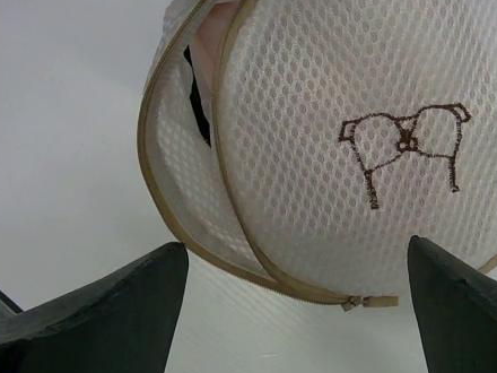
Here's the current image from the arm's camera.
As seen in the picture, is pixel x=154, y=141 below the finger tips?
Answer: No.
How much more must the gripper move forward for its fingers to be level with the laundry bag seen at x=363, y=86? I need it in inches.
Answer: The laundry bag seen at x=363, y=86 is 2.6 inches ahead.
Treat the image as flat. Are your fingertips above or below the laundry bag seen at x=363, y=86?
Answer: In the image, the fingertips are below the laundry bag seen at x=363, y=86.
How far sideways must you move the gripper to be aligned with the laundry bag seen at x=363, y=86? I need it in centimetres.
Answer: 2.6 centimetres right.
